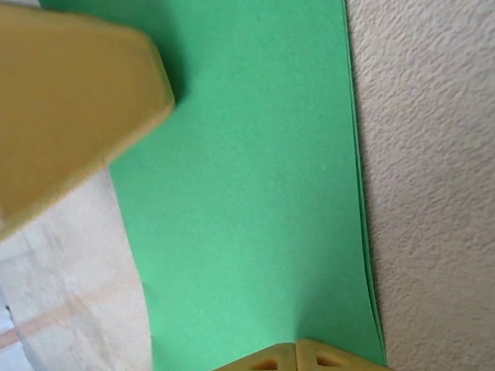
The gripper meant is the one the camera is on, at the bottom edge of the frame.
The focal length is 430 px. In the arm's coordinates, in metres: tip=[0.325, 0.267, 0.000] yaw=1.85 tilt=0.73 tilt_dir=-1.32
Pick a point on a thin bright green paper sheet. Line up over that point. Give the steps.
Thin bright green paper sheet: at (240, 197)
Where the gripper would land: (303, 360)
Offset right in the picture ≈ -0.016 m
Offset up in the picture ≈ 0.036 m
Picture right, in the arm's axes = (cos(yaw), sin(yaw)) = (cos(1.85), sin(1.85)) = (-0.276, 0.961)
Picture up, in the arm's axes = (-sin(yaw), cos(yaw)) = (-0.961, -0.276)
Move = offset right × picture right + offset up × picture up = -0.016 × (-0.276, 0.961) + 0.036 × (-0.961, -0.276) = (-0.030, -0.025) m
Goal = tip + move = (0.325, 0.267) + (-0.030, -0.025) = (0.295, 0.242) m
Distance to move = √((-0.030)² + (-0.025)²) = 0.039 m
Lined up already (within 0.02 m)? 0.039 ≥ 0.02, so no
